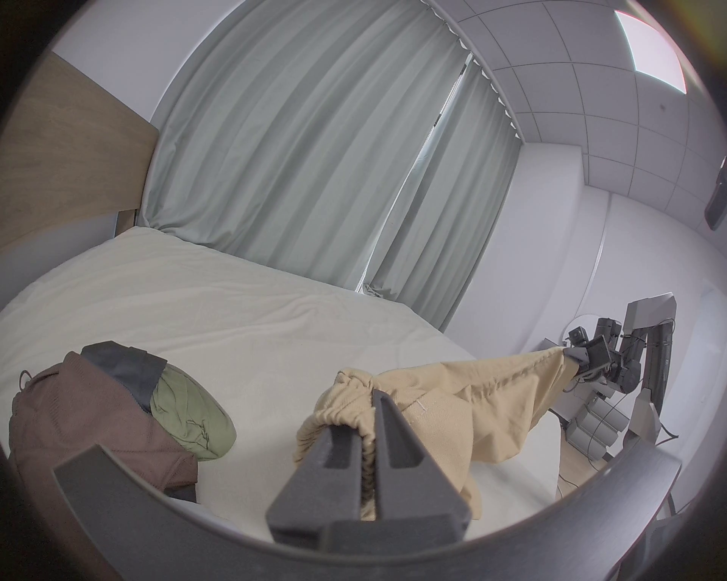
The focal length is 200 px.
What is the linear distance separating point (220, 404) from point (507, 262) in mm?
2508

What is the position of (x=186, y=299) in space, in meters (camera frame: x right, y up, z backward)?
(-0.478, -0.024, -0.419)

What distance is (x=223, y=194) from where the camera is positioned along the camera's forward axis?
80.5 cm

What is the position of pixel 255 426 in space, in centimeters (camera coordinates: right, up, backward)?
(-17.0, -21.4, -24.7)

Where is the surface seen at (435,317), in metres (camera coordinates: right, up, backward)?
(0.793, -0.291, -2.066)

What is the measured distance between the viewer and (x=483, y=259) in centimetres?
205.0

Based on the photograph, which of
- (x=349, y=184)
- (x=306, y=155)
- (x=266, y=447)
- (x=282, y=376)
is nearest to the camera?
(x=266, y=447)

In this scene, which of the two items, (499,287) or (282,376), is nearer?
(282,376)

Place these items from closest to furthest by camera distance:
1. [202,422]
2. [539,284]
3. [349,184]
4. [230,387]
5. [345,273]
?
1. [202,422]
2. [230,387]
3. [349,184]
4. [345,273]
5. [539,284]

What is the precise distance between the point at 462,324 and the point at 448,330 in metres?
0.190

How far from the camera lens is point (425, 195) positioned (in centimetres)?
134.4

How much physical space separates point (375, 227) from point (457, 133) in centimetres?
108.8

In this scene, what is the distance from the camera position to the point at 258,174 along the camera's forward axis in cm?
84.2

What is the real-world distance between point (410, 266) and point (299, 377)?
1.380m

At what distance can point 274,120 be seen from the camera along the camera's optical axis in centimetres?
76.6

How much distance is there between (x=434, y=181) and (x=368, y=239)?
697 mm

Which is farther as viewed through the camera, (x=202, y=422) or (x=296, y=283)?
(x=296, y=283)

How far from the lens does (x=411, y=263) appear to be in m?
1.596

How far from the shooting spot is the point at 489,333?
1929mm

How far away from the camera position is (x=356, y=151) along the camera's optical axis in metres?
1.023

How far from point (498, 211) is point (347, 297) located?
2.064m

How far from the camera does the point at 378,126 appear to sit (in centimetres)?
100.9

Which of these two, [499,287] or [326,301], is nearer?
[326,301]
